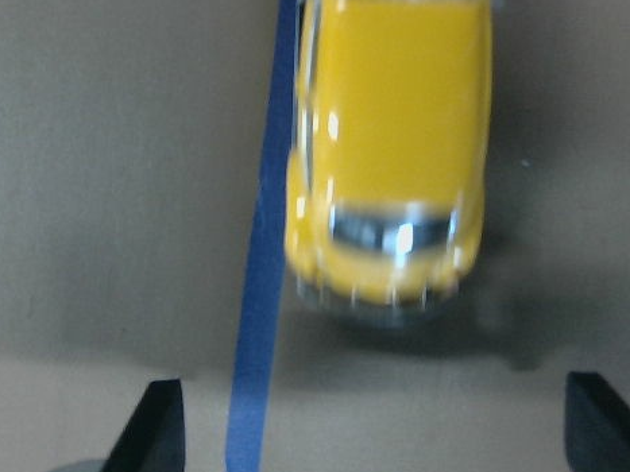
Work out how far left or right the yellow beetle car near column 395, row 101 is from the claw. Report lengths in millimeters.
4mm right
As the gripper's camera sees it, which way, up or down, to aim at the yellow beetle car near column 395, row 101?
up
